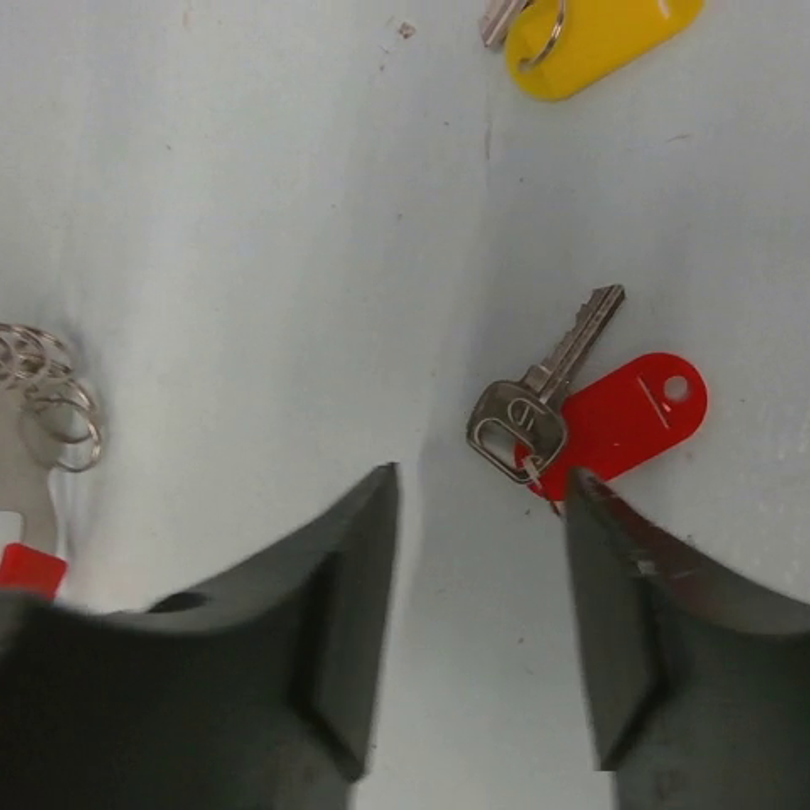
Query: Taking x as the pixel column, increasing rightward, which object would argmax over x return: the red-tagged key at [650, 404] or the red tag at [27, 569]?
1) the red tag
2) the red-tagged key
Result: 2
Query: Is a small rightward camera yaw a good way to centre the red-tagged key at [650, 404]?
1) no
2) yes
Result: 2
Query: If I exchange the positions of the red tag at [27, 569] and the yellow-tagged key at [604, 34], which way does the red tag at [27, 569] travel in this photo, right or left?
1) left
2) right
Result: 2
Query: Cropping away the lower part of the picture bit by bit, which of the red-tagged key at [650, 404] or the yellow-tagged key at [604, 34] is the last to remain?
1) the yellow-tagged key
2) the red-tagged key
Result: 1
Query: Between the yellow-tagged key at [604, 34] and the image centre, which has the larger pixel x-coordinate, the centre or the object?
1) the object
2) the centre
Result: 1
